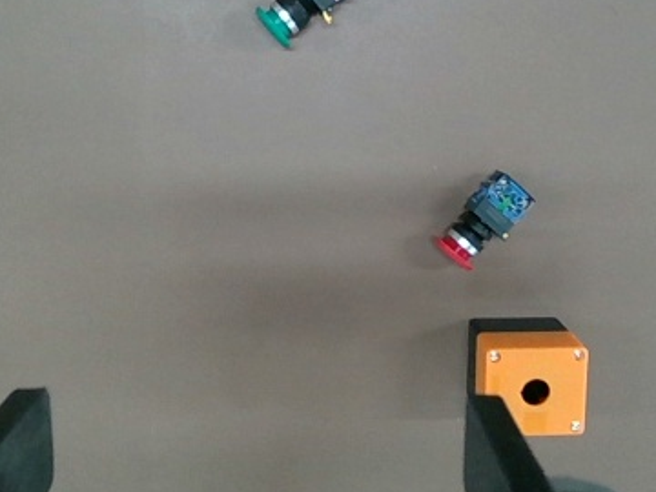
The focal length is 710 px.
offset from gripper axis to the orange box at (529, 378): Right: 7.0 inches, down: 6.0 inches
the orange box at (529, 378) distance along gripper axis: 13.7 inches
